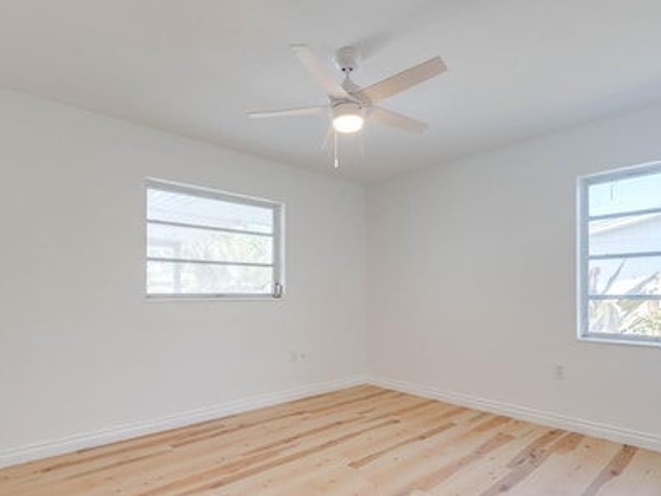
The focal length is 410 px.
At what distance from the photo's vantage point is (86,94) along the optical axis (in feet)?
9.71

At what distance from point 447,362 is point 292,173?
2627 millimetres

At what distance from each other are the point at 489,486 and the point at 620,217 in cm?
240

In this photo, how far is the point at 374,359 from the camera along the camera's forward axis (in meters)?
5.07

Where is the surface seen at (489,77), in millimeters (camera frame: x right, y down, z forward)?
(1011, -1060, 2773)

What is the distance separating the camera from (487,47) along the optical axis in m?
2.46

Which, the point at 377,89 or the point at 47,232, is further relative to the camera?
the point at 47,232

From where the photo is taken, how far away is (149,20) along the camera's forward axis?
2.21 metres

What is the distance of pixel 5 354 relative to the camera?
8.75 ft

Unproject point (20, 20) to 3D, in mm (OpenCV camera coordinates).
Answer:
(-1560, -1123, 2195)

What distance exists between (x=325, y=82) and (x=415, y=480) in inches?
92.3

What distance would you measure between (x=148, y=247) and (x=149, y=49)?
161cm

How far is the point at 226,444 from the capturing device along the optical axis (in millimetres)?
2982

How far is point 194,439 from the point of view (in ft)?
10.1

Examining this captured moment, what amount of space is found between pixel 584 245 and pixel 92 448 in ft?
13.9

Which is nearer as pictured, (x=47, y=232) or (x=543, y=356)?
(x=47, y=232)

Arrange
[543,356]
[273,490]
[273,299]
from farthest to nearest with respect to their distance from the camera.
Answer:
[273,299]
[543,356]
[273,490]

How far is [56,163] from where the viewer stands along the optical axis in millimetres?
3023

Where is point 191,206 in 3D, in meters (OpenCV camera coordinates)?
(-1.28, -0.35, 3.85)

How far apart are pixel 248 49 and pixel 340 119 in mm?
642

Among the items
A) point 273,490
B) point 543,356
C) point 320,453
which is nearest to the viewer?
point 273,490

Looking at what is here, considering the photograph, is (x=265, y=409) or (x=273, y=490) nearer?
(x=273, y=490)

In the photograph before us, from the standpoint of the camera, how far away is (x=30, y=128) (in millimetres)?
2941
